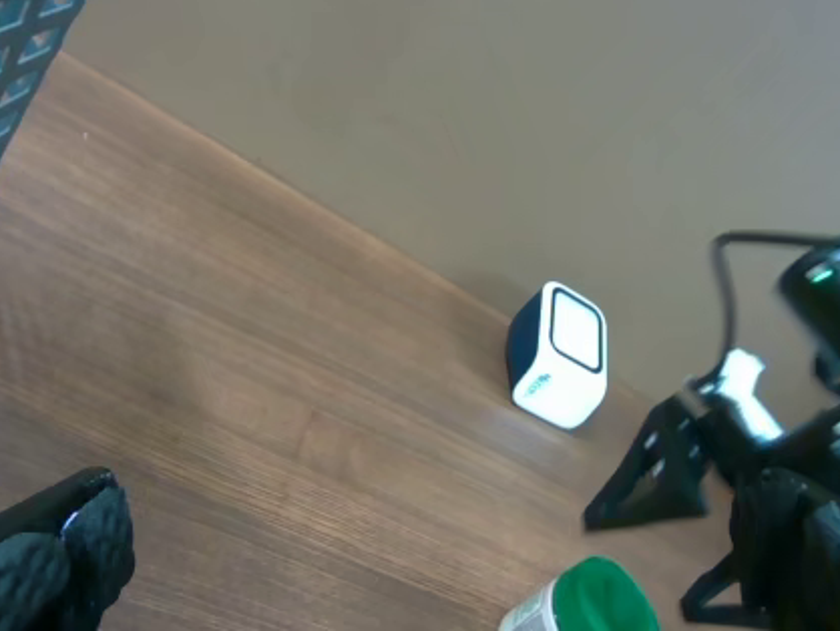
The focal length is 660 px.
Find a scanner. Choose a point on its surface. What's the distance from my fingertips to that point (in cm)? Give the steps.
Where the fingertips would meet: pixel (436, 502), depth ~ 9.5 cm
Scanner: pixel (559, 356), depth ~ 62.2 cm
Ahead = object depth - fingertip depth = 62.2 - 9.5 = 52.7 cm
Right of the fingertips ~ 11.2 cm
Down from the fingertips ~ 4.8 cm
Distance = sqrt(ahead**2 + right**2 + down**2) = sqrt(52.7**2 + 11.2**2 + 4.8**2) = 54.1 cm
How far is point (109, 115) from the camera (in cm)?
57.8
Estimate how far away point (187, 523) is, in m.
0.354
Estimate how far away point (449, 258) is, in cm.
72.3
